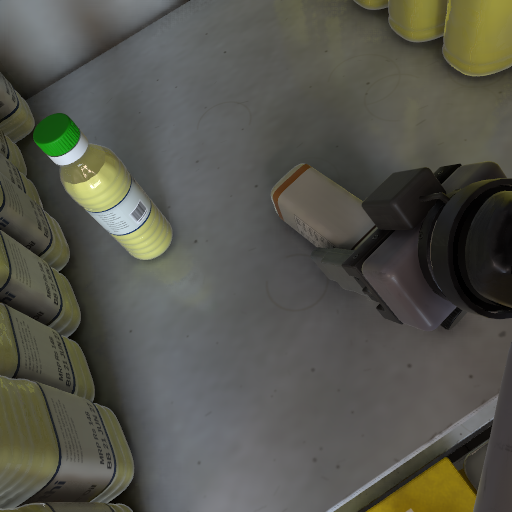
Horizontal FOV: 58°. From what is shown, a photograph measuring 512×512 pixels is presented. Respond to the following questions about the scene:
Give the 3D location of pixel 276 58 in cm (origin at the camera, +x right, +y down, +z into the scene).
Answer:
(2.4, -22.8, 53.4)

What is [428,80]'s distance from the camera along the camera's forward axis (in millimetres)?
463

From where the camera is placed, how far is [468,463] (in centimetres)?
71.2

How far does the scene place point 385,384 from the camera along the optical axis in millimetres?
339

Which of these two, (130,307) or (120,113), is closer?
(130,307)

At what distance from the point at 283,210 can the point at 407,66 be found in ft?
0.73

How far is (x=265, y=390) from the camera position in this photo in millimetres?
359

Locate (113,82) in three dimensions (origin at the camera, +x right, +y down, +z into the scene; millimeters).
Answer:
(-182, -222, 590)

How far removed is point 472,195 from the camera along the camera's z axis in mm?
219

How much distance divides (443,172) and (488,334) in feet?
0.43

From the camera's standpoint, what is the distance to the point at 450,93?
0.45 metres

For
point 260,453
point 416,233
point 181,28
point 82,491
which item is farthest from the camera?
point 181,28

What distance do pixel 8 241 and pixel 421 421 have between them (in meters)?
0.34

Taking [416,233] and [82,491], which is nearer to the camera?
[416,233]

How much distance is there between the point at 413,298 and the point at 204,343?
0.652ft

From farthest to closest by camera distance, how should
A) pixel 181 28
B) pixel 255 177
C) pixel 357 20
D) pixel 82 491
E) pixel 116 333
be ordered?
pixel 181 28 > pixel 357 20 > pixel 255 177 > pixel 116 333 > pixel 82 491

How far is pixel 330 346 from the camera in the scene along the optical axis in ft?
1.19

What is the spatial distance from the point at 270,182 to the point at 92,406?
25.3cm

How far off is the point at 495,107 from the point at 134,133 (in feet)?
1.24

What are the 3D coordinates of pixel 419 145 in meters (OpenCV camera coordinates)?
(0.152, -0.103, 0.429)

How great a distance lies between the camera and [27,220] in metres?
0.41

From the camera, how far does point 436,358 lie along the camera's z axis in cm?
33.9

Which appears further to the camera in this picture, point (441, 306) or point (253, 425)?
point (253, 425)
